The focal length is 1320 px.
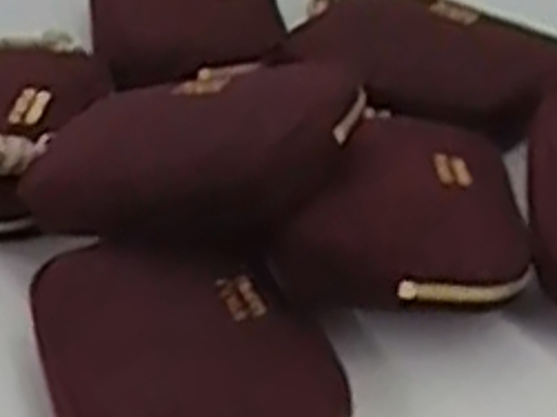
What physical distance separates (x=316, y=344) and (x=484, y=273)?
61mm

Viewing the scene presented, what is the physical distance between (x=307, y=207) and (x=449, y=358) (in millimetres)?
64

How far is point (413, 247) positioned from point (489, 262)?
0.080 feet

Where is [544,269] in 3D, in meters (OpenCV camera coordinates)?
(0.083, 0.019, 0.417)

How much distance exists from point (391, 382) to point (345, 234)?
0.050 metres

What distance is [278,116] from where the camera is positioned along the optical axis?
433 mm

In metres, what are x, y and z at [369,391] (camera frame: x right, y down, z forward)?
(0.026, 0.053, 0.390)

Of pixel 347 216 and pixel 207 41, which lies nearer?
pixel 347 216

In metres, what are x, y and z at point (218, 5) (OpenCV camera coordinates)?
(-0.027, -0.090, 0.586)

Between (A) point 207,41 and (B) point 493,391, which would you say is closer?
(B) point 493,391

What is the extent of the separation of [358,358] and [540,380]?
0.176 ft

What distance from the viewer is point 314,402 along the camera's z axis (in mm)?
383

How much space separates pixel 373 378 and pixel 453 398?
24mm

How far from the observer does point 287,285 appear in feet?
1.328

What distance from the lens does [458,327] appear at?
1.328 feet

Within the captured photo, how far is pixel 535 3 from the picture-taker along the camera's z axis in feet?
3.338

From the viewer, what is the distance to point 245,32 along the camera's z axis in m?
0.565

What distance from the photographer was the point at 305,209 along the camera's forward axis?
41.7cm

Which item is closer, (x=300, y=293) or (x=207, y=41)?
(x=300, y=293)

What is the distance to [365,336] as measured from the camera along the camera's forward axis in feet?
1.308

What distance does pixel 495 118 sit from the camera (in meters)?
0.490
